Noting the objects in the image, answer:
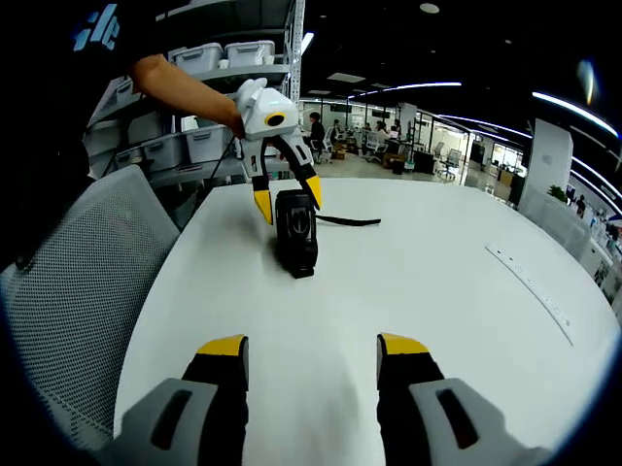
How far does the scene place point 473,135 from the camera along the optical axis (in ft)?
14.161

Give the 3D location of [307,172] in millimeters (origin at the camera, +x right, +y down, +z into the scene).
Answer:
(-10, -97, 284)

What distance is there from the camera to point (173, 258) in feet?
0.849

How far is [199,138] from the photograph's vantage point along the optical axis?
100.4 cm

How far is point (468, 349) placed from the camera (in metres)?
0.143

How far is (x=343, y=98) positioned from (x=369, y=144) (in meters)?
1.947

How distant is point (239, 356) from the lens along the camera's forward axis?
79 millimetres

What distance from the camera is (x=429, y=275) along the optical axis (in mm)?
246

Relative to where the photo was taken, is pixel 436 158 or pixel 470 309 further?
pixel 436 158

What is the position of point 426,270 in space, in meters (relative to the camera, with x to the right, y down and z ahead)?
(0.156, 0.042, 0.255)

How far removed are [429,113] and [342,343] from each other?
6827 mm

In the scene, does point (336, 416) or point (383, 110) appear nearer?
point (336, 416)

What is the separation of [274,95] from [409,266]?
29.2 cm

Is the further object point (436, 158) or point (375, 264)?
point (436, 158)

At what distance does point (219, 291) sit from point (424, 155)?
208.32 inches

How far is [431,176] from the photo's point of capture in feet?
13.691

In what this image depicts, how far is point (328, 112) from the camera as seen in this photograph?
17.494 ft

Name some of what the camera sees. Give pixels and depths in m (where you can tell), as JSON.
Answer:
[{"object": "tape measure", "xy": [294, 230], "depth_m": 0.230}, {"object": "grey mesh chair", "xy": [69, 290]}]
